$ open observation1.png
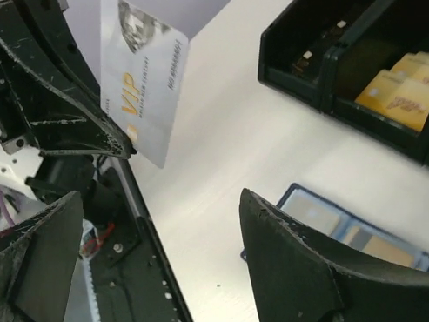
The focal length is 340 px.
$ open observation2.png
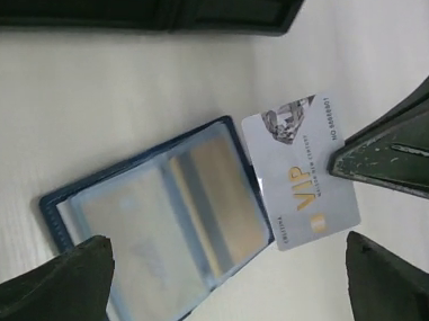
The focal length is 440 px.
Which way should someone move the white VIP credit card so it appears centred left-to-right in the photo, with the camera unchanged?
left
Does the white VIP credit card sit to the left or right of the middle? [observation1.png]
left
